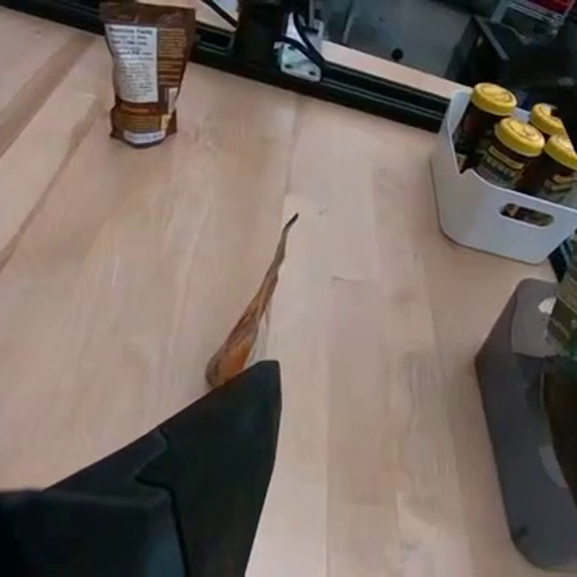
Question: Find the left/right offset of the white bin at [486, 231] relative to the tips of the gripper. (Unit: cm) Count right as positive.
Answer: +12.1

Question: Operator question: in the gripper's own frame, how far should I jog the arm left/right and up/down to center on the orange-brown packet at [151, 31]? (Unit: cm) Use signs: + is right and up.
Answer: (-17.9, +10.7)

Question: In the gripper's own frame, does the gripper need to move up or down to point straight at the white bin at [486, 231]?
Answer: down

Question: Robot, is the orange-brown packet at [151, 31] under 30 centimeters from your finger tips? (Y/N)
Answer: N.

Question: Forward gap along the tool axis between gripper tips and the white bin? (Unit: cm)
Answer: 41.5

